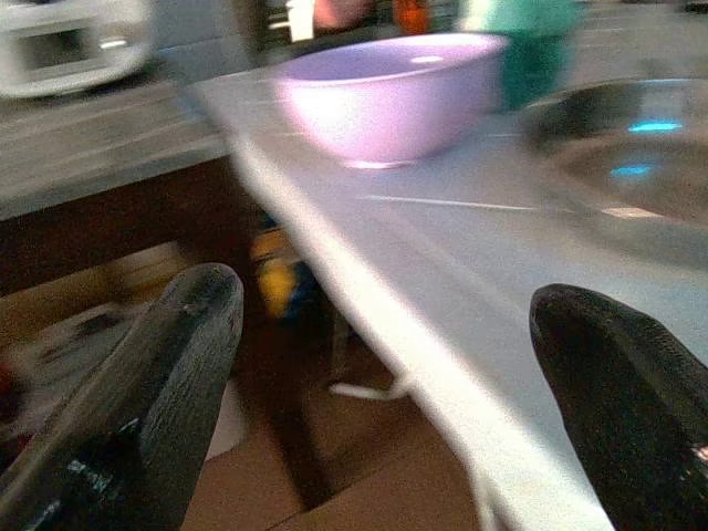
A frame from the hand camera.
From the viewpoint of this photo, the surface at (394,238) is 21 centimetres away.
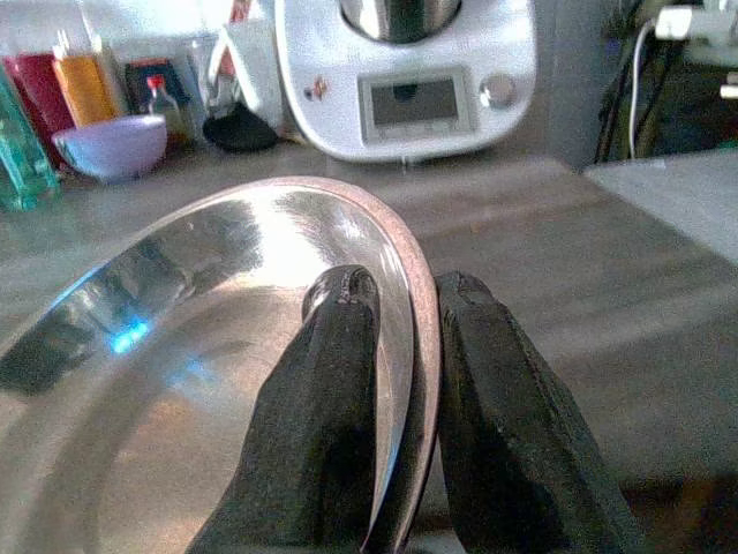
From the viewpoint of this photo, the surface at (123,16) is 68 centimetres away.
